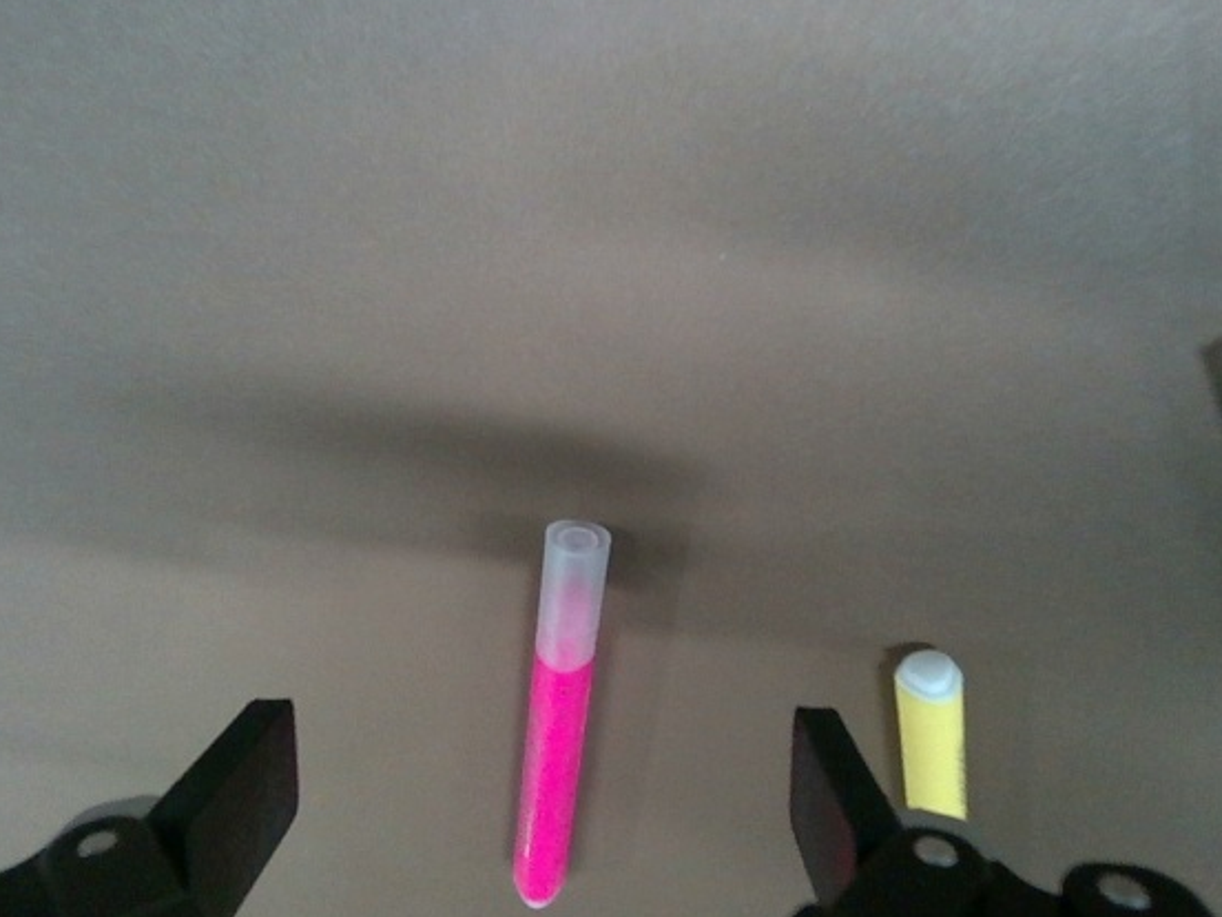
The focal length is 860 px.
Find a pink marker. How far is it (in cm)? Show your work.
Position in the image: (578, 545)
Endpoints: (530, 711), (585, 717)
Size in pixels = √((585 - 530)² + (717 - 711)²) = 55 px
True size ≈ 1.4 cm
Depth = focal length · true size / size in pixels = 860 · 1.4 / 55 = 21.9 cm
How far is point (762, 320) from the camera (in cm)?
18.0
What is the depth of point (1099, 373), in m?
0.18
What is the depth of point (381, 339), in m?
0.19
